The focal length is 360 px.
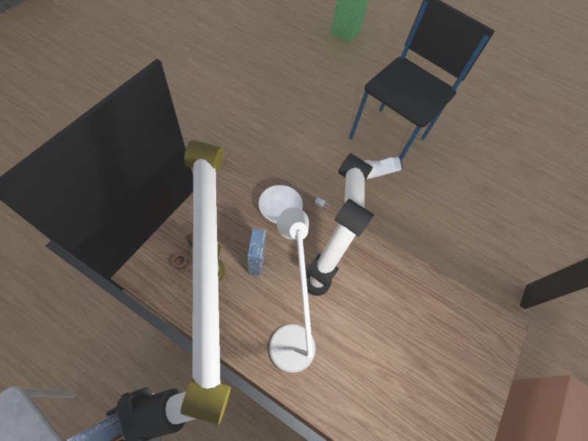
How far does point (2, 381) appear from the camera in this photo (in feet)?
5.440

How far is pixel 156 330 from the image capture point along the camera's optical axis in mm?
1822

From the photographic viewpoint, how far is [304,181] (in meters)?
2.321

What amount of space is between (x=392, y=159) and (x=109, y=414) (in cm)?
94.2

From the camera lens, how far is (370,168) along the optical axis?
1.001 metres

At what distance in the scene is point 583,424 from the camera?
1399mm

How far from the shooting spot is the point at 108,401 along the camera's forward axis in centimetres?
165.9

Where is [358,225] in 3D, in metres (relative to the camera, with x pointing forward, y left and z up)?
(0.879, -0.159, -0.012)

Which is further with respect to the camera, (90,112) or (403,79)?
(403,79)

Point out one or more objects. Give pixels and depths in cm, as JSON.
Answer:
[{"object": "bowl", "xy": [278, 201], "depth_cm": 132.3}, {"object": "box", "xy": [256, 251], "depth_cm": 104.8}]

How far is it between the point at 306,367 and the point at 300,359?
0.034 meters

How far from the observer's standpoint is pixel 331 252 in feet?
3.242

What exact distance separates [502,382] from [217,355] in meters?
0.953

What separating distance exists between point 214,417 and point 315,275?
0.542 m

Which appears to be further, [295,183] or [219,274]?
[295,183]

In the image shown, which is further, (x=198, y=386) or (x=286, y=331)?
(x=286, y=331)

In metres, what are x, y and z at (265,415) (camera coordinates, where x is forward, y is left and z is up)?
(1.692, 0.135, -0.929)

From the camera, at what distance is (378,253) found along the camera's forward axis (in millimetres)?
1270
